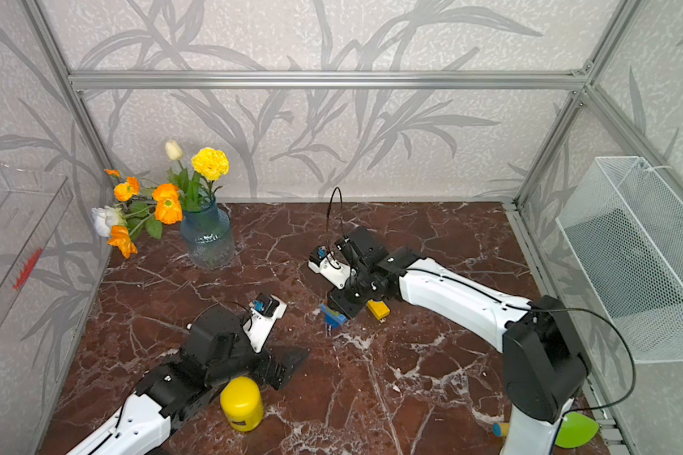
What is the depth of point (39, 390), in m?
0.896
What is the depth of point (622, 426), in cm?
87.6
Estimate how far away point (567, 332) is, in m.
0.504
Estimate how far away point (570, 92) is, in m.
0.995
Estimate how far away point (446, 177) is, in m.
1.224
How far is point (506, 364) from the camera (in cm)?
50.3
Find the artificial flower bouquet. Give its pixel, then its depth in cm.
(137, 207), 83.8 cm
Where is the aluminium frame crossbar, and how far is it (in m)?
(545, 80), 0.955 m
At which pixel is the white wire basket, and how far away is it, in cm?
(682, 305), 60.9 cm
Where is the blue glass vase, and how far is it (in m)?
(209, 239), 0.993 m
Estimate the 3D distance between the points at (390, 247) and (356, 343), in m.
0.307
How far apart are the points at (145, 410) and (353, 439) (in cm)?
44.8
